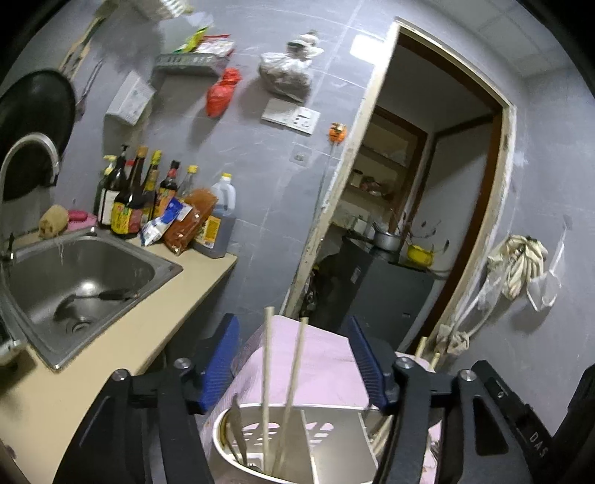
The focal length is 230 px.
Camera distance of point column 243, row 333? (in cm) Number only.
83.3
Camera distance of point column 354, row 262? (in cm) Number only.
131.5
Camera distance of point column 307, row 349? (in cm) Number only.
41.5
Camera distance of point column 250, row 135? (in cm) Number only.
64.8
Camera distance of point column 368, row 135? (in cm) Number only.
183.0
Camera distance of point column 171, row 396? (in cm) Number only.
5.6
